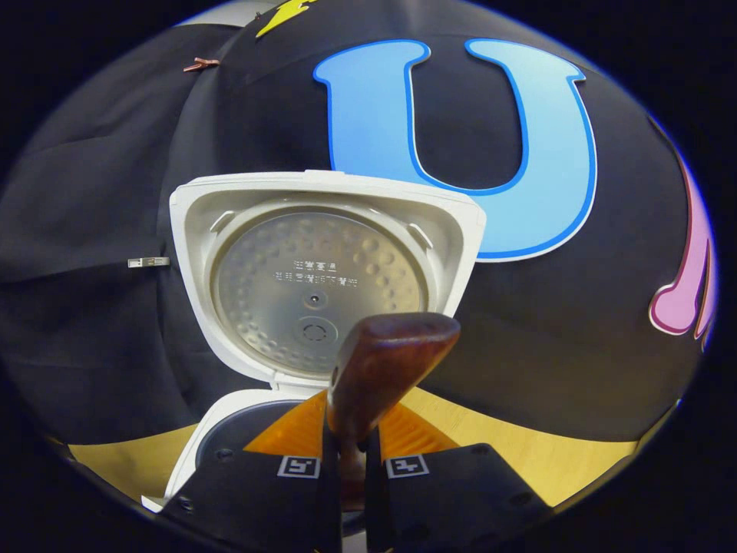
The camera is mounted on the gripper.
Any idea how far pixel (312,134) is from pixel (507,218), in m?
0.224
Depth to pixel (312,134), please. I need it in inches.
9.1
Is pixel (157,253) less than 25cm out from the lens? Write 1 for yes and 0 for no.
0
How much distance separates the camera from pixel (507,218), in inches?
7.4
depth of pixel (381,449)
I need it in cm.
7.3
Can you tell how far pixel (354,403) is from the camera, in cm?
7.7
